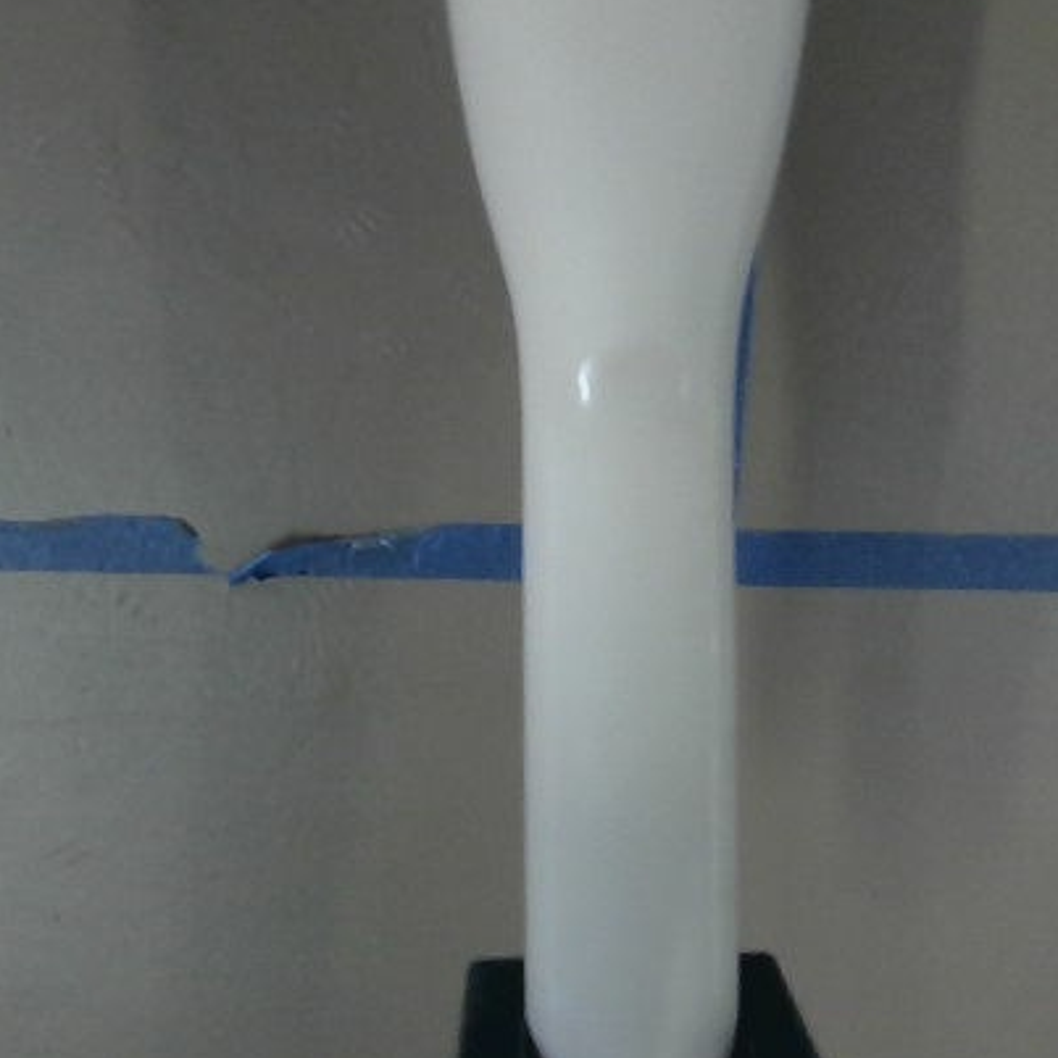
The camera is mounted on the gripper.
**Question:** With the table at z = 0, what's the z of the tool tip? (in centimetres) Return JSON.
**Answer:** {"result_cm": 5.9}

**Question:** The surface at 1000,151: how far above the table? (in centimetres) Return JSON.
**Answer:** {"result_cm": 0.0}

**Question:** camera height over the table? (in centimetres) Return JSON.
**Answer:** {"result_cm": 19.0}

